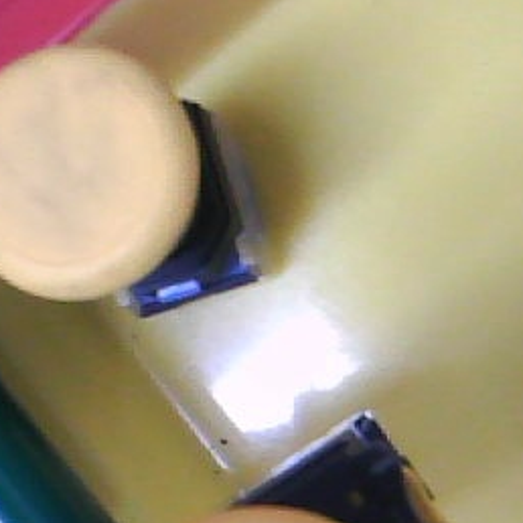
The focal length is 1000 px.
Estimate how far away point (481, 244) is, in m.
0.215
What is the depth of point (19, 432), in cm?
16.8
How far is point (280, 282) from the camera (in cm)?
22.2
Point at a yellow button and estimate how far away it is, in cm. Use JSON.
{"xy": [73, 169], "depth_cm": 15.0}
